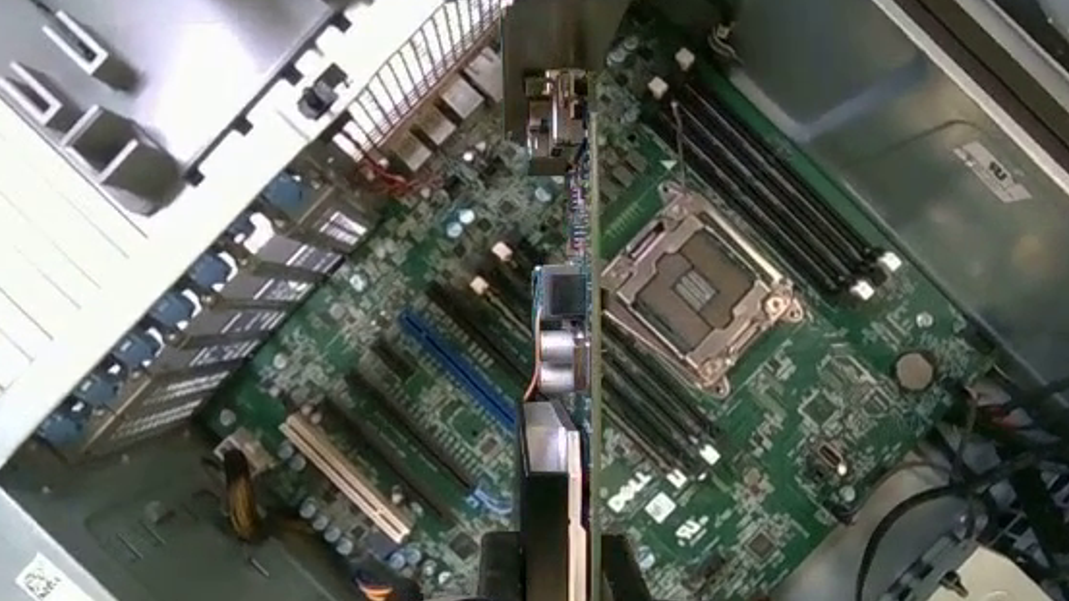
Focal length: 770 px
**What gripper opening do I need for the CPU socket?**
8.1 centimetres.

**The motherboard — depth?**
40.1 centimetres.

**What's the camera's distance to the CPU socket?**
39.9 centimetres.

